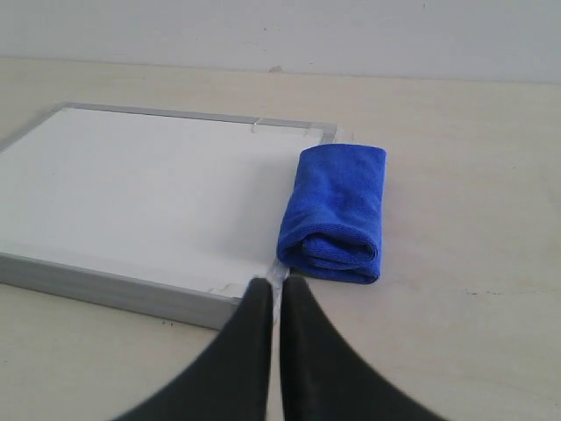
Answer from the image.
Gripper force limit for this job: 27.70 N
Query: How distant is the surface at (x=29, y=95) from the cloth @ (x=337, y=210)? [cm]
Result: 55.9cm
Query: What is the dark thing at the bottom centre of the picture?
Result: The gripper's two fingers.
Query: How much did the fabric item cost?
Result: Can't tell from the photo.
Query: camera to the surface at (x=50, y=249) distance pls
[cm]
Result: About 38.2cm from the camera.
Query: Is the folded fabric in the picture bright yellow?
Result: No, the folded fabric is blue.
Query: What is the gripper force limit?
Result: 27.70 N
